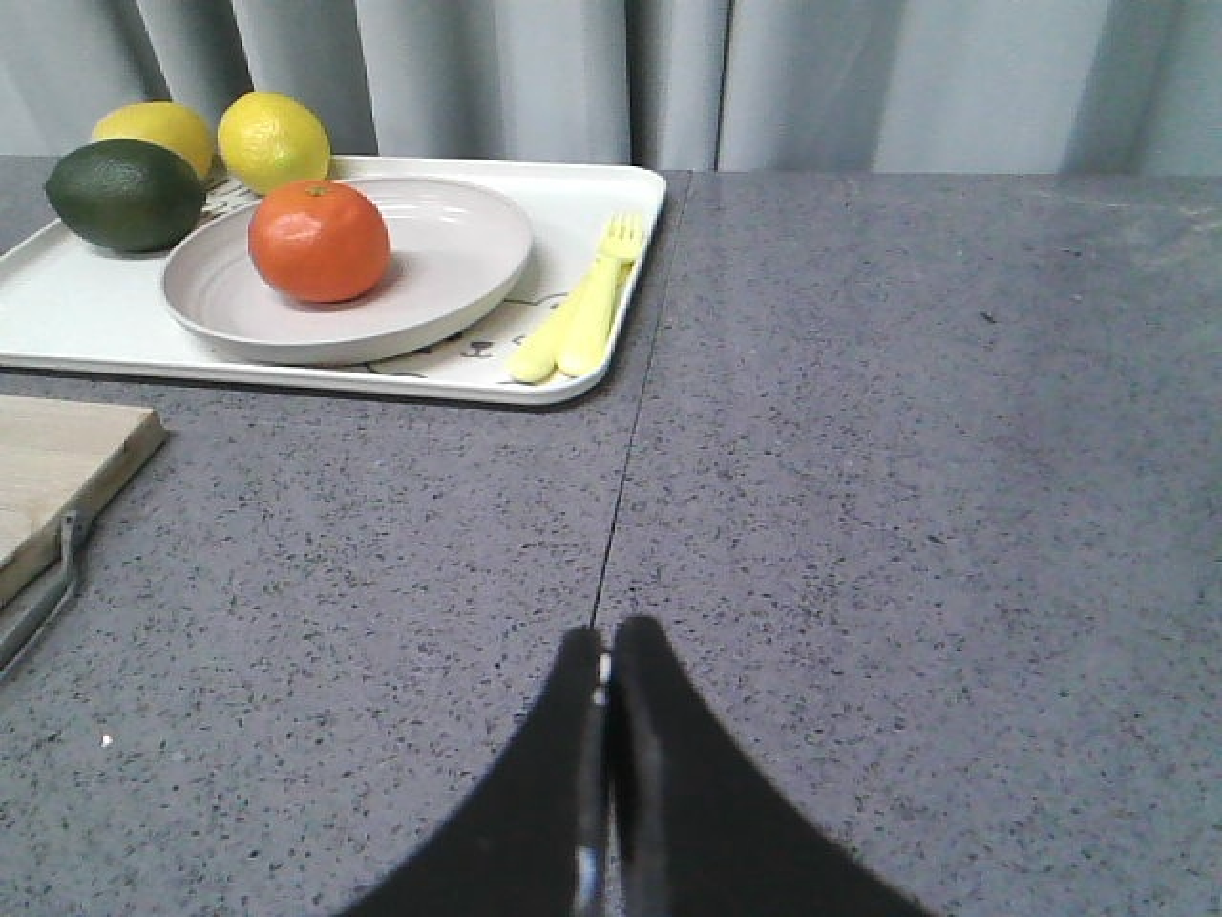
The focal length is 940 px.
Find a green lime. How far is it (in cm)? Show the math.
Location: (128, 195)
Edges: (124, 140), (124, 251)
Span in the image = 251 - 140 = 111 px
Physical span ~ 6.4 cm
Distance from the camera = focal length * physical span / span in the image = 940 * 6.4 / 111 = 54.2 cm
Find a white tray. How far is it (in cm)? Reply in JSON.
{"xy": [83, 310], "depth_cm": 52.8}
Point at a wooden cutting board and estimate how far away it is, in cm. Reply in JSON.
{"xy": [69, 453], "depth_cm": 39.9}
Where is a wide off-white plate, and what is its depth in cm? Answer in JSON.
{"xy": [461, 237], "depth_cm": 57.3}
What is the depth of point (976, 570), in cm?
34.6
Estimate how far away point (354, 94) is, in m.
0.722
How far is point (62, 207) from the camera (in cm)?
55.5
